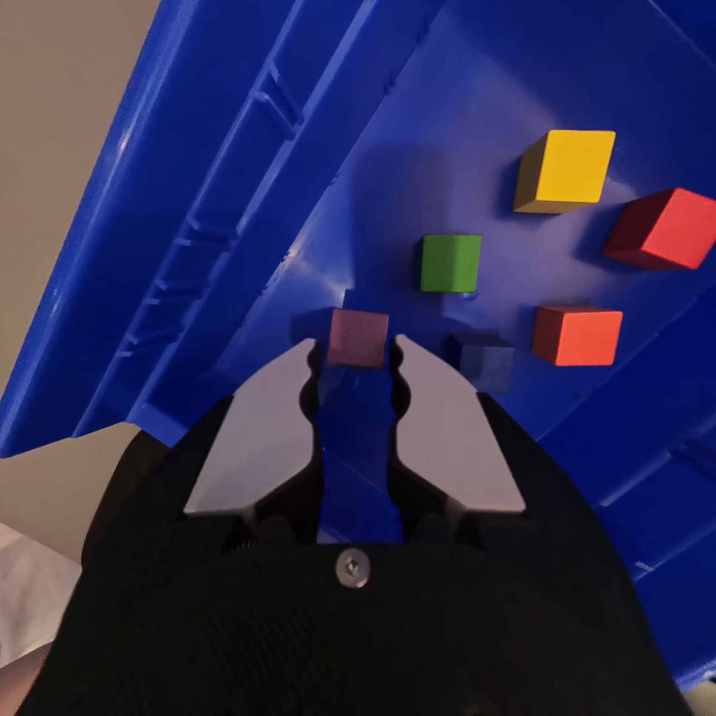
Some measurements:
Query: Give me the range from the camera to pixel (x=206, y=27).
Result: About 0.062 m.
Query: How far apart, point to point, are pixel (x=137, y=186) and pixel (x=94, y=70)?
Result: About 0.150 m.
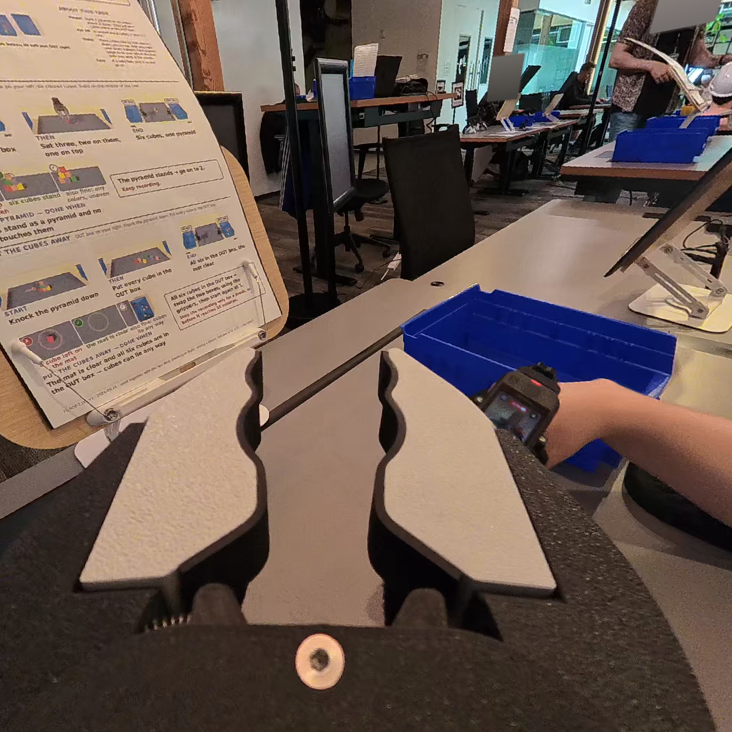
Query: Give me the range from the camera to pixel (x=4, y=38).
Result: About 0.326 m.
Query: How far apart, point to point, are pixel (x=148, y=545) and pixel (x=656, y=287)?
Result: About 1.223 m.
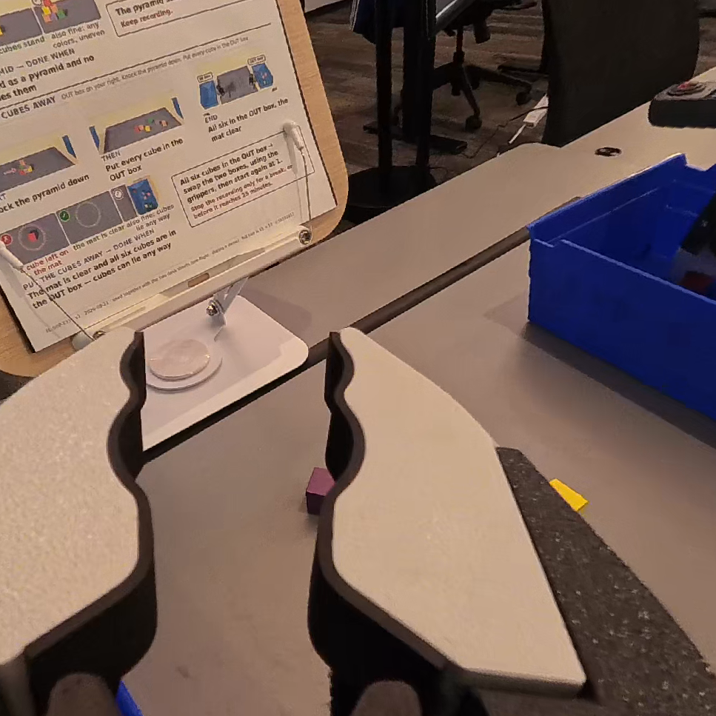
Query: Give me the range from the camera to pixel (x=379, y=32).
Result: About 2.031 m.
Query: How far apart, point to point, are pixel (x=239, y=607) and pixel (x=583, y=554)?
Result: About 0.356 m.
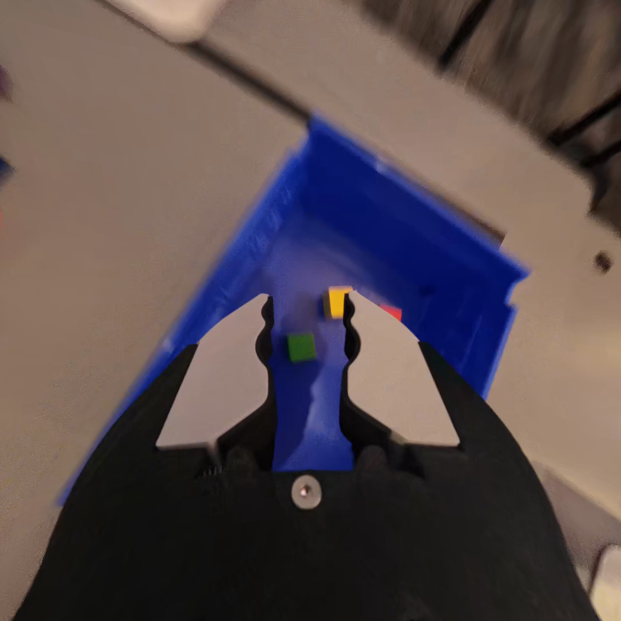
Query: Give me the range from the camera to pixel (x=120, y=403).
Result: About 0.228 m.
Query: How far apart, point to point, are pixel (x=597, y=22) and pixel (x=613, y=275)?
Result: About 2.474 m.
